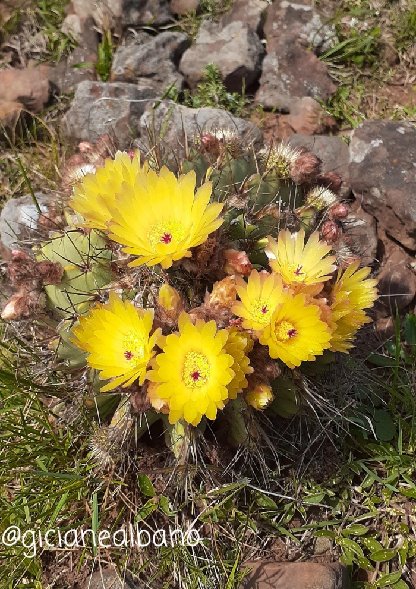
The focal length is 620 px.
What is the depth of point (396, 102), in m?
0.645
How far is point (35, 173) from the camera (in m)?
0.590
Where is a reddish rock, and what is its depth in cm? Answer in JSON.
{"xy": [292, 76], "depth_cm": 65.5}
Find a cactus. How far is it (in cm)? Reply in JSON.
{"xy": [76, 270], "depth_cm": 38.4}
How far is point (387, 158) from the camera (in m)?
0.528
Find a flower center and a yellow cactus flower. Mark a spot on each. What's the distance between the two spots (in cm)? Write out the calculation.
Flower center: pixel (195, 369), depth ~ 32.3 cm
Yellow cactus flower: pixel (164, 218), depth ~ 34.3 cm
Offset across the image ~ 8.4 cm
Depth offset = 34.3 - 32.3 = 2.0 cm
Distance = sqrt(offset across the image**2 + depth offset**2) = sqrt(8.4**2 + 2.0**2) = 8.6 cm
